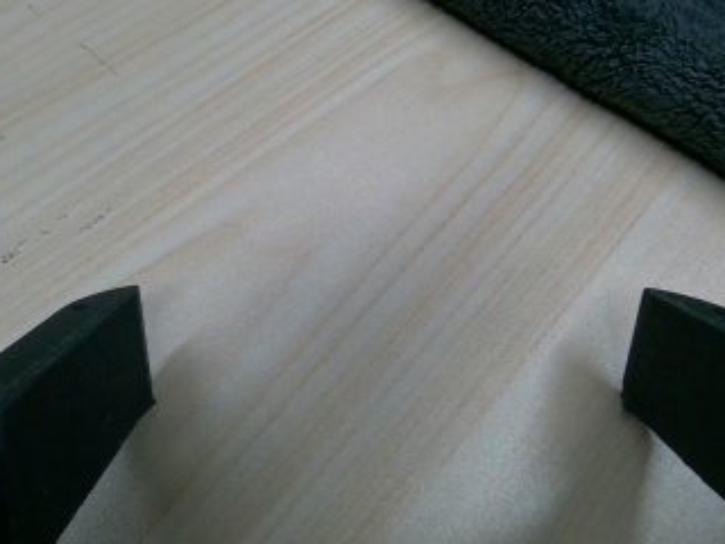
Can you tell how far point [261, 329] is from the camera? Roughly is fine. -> Close to 10 centimeters.
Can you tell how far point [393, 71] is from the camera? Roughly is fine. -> Close to 14 centimeters.
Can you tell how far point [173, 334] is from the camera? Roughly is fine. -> Close to 10 centimeters.
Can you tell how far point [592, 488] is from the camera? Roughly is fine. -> Close to 9 centimeters.
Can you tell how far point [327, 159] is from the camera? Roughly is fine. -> Close to 12 centimeters.
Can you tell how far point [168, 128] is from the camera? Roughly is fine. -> Close to 13 centimeters.
